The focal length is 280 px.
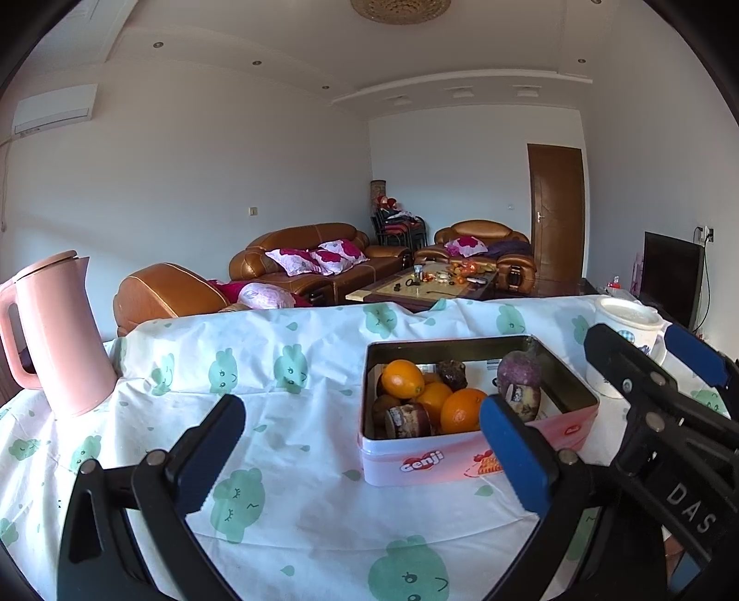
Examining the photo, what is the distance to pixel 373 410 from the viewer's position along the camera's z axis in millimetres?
246

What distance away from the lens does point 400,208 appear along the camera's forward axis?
14.565 feet

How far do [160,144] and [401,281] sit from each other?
2426mm

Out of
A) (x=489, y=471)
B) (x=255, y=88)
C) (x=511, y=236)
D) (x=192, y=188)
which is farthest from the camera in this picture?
(x=511, y=236)

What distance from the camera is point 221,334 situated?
0.347 meters

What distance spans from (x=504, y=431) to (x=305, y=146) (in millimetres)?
3866

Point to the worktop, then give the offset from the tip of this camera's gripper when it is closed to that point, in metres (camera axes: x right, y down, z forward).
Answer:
(296, 463), offset (-0.053, 0.085, 0.074)

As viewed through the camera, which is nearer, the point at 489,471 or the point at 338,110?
the point at 489,471

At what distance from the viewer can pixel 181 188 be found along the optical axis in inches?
76.78

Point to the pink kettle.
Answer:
(56, 338)

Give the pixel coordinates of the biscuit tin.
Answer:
(462, 458)

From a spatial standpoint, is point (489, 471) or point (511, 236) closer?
point (489, 471)

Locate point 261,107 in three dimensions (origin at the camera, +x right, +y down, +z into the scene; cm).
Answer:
(-113.9, -239.0, 243.7)

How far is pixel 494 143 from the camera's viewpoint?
338.4 cm

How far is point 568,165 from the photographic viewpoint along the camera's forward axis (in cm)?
293.9

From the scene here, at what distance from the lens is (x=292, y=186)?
309.4cm

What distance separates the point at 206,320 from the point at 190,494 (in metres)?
0.351

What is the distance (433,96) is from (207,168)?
10.901ft

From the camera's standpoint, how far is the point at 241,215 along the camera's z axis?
8.446ft

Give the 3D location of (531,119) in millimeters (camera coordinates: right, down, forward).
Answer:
(2606, -3004, 2947)
